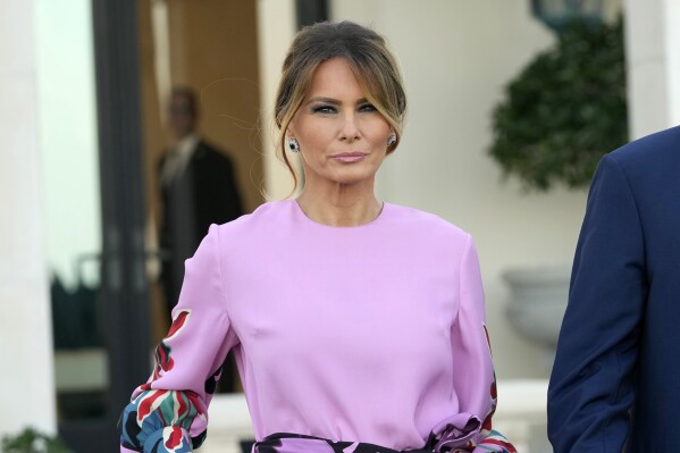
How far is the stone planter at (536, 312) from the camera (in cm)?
1379.7
